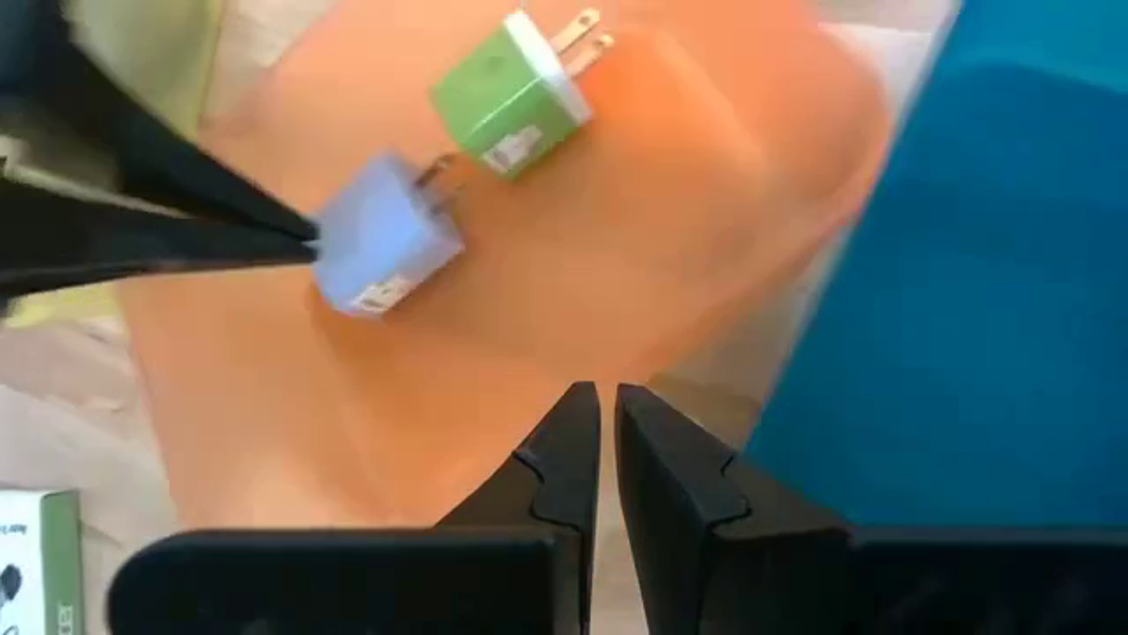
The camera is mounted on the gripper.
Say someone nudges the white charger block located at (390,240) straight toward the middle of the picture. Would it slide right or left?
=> right
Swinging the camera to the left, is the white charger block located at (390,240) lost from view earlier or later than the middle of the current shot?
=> later
